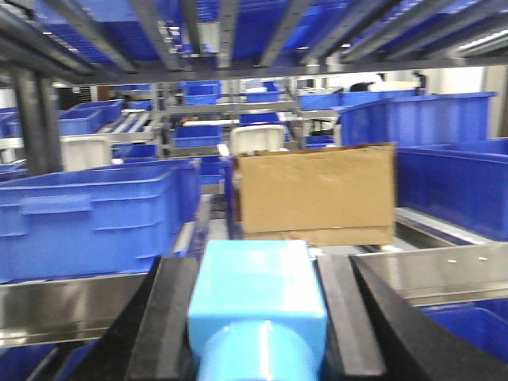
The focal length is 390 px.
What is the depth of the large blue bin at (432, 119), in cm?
111.6
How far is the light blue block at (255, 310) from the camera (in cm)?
8.6
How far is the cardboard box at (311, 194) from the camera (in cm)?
74.2
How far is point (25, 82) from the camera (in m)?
1.106
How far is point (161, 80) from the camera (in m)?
1.355
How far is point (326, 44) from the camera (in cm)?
106.8
